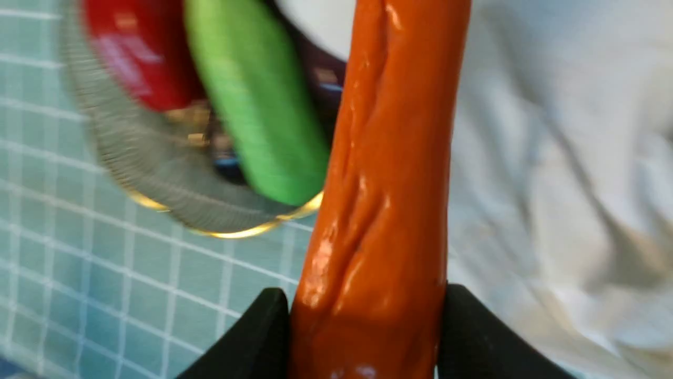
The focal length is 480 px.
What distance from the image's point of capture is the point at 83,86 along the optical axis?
0.371 meters

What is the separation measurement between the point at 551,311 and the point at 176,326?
10.62 inches

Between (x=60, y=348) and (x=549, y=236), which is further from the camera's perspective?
(x=60, y=348)

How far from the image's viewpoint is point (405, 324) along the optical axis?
94 mm

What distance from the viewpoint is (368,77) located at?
0.330 ft

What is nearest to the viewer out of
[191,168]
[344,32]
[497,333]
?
[497,333]

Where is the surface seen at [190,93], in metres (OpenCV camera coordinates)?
(-0.087, -0.059, 0.282)

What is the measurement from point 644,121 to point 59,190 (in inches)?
16.29

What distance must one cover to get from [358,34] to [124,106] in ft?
0.961

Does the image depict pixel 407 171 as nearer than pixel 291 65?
Yes

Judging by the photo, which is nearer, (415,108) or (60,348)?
(415,108)

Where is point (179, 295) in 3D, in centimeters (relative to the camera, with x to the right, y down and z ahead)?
(-12.1, 7.9, 36.9)

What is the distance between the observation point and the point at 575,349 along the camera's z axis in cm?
24.8

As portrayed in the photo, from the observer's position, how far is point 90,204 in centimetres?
38.7

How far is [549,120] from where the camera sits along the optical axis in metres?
0.242

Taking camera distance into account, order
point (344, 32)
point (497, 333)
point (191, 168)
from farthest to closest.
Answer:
1. point (191, 168)
2. point (344, 32)
3. point (497, 333)

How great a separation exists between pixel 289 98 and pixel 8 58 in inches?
11.90

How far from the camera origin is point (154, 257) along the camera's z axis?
14.68 inches

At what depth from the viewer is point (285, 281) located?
0.332 m

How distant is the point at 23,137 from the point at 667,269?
0.467 meters

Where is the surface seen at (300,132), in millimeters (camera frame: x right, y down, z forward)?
(-20, -33, 257)

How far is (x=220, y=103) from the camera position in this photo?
10.11 inches
